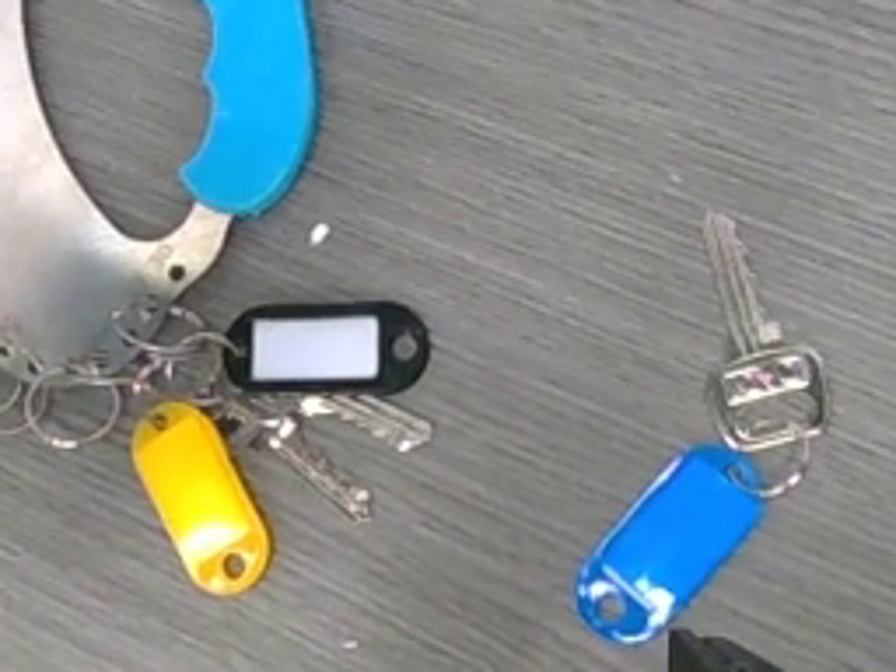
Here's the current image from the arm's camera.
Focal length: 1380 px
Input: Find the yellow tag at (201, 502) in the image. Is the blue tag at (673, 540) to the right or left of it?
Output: right
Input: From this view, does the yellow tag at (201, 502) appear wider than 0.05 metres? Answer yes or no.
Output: no
